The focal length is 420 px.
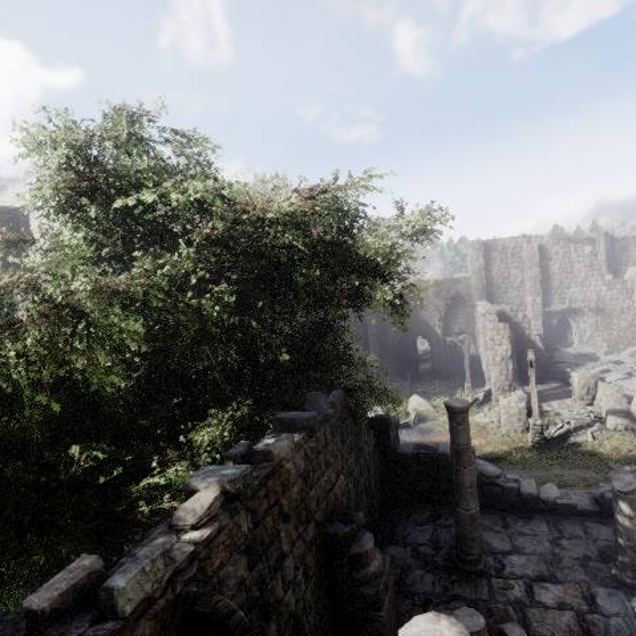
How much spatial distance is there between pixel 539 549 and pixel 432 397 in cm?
2202

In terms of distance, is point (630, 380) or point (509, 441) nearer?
point (509, 441)

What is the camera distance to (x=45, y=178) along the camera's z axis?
31.7 feet

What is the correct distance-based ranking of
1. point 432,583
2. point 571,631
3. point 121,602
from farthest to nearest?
point 432,583
point 571,631
point 121,602

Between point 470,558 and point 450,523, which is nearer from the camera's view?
point 470,558

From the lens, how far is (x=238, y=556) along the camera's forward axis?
544cm

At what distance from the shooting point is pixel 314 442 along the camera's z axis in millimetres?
8053

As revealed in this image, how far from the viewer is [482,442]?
2220 centimetres

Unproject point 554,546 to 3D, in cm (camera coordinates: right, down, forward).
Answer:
(601, 573, 1086)

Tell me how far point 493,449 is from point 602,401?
7.56 meters

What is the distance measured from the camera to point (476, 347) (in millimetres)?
42238

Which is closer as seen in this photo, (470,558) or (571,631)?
(571,631)

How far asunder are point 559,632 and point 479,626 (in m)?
2.83

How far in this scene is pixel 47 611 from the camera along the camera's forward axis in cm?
379

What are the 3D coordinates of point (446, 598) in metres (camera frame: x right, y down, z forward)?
(2.90, 6.15, 9.77)

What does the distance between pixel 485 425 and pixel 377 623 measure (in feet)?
62.0

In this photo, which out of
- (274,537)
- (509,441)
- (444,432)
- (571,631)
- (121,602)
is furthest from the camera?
(444,432)

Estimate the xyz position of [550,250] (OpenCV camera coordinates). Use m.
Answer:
(22.50, -6.55, 39.06)

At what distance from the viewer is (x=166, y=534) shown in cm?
499

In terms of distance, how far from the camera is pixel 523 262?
39906 mm

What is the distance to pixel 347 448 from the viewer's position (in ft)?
31.8

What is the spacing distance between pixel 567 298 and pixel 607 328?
4453mm

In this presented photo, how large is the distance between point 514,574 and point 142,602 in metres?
9.37
